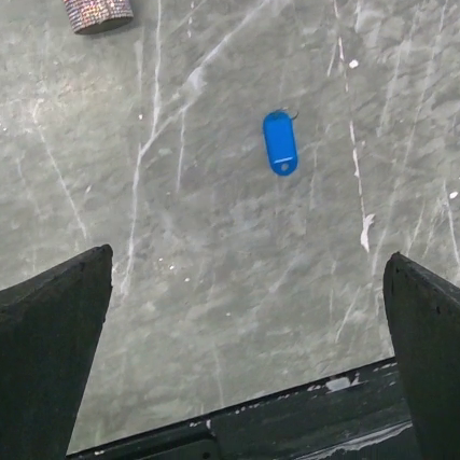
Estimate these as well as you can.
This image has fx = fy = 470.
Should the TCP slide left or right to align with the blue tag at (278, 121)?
Right
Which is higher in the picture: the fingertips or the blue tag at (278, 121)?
The blue tag at (278, 121)
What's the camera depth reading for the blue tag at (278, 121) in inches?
13.6 in
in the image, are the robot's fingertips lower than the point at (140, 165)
Yes
